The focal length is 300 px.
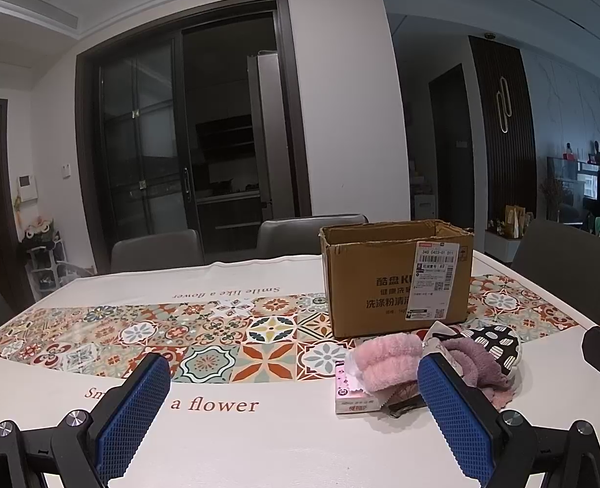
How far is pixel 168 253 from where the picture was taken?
97.7 cm

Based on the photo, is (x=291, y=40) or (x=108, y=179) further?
(x=108, y=179)

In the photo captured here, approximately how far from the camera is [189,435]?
270mm

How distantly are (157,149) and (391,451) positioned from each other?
2.004 metres

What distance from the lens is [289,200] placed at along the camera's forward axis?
5.970 ft

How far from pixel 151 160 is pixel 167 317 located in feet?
5.085

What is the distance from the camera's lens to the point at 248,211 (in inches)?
141.43

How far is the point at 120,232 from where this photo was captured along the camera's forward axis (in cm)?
188.6

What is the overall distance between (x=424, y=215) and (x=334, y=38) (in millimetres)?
2730

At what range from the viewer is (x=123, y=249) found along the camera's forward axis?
3.192 ft

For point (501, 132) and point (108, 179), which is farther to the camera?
point (501, 132)

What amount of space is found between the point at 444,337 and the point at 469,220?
10.008 ft

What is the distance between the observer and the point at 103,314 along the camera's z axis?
0.608 meters

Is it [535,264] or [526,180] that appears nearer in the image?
[535,264]

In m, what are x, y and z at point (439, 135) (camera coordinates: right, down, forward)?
(1.744, -1.400, 3.330)

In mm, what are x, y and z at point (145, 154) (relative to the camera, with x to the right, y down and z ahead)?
(-1017, -614, 1753)

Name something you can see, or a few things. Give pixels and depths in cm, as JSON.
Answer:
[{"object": "black-and-white patterned pouch", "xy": [498, 341], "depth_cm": 29.7}, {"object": "small pink packet", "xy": [354, 394], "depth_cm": 29.0}, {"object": "mauve cloth", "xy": [476, 370], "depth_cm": 26.6}, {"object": "patterned tile runner", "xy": [224, 338], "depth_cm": 48.4}, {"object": "open cardboard box", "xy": [398, 275], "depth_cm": 42.0}]

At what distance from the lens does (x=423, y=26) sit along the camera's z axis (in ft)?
6.644
